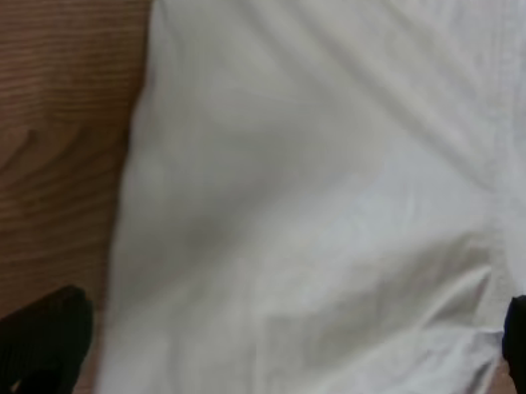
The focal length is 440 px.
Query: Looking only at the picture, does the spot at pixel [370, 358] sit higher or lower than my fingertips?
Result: The spot at pixel [370, 358] is lower in the picture.
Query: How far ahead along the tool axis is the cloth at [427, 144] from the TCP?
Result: Roughly 20.5 cm.
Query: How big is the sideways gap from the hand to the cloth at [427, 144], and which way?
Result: Probably 8.8 cm right.
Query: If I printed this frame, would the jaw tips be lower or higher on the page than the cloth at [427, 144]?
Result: The jaw tips are lower in the frame.
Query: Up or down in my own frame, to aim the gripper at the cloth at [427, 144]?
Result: The gripper should go down.
